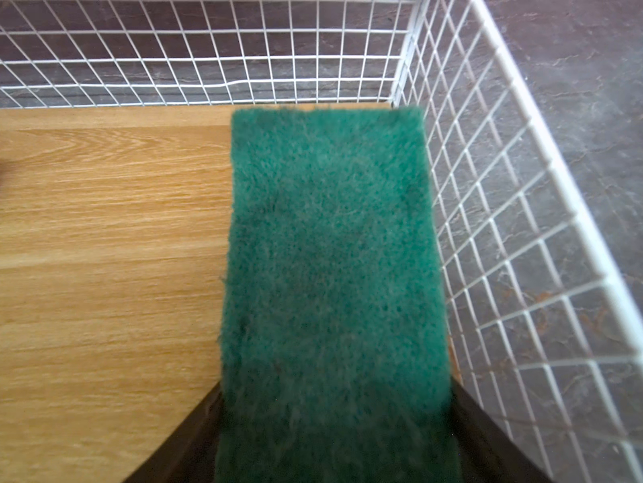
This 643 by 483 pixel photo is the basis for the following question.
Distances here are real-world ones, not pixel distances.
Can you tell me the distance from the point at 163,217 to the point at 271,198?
0.072 metres

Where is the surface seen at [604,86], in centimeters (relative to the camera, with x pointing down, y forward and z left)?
(-11.0, 19.5, -21.6)

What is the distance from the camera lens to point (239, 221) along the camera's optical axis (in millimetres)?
88

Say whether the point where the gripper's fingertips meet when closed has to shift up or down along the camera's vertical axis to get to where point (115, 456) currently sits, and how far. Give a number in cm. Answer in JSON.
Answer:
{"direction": "down", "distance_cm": 1.8}

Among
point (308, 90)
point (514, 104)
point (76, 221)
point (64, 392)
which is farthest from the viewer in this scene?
point (308, 90)

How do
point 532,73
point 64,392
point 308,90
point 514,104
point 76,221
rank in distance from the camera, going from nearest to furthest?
1. point 514,104
2. point 64,392
3. point 76,221
4. point 308,90
5. point 532,73

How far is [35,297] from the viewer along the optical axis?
0.115m

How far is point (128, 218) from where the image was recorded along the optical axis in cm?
13.1

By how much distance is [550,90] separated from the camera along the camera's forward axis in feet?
0.629

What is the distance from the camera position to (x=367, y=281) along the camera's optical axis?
0.267ft

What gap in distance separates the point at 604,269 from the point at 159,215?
0.514 ft

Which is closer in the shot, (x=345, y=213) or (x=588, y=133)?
(x=345, y=213)

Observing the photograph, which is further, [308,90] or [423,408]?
[308,90]

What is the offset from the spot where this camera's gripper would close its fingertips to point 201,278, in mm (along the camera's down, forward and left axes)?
(-33, 24, 55)

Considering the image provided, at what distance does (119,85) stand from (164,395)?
0.497ft

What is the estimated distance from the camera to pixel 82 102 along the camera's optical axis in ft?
0.519

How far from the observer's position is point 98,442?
0.315ft

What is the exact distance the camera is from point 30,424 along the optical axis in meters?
0.098

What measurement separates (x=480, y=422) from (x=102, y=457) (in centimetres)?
11.8

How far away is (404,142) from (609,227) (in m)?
0.150

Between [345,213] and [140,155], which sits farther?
[140,155]

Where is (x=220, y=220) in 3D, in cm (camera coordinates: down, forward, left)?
(-0.9, 13.1, 4.8)

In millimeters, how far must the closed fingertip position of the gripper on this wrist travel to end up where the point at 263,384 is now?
29

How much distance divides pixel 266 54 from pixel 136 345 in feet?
0.463

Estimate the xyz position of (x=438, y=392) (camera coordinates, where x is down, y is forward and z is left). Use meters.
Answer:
(0.040, 0.077, -0.033)

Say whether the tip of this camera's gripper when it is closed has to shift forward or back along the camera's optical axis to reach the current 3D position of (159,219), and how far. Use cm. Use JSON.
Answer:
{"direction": "forward", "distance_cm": 3.5}

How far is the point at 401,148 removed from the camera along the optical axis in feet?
0.291
